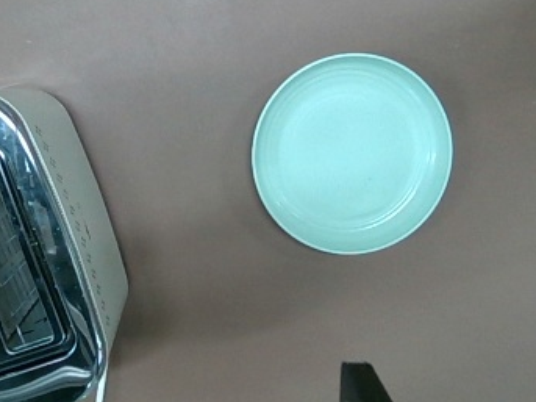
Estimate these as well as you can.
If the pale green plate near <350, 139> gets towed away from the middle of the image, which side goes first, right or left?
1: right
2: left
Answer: 1
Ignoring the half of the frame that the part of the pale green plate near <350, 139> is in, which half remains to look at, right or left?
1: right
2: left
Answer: 2
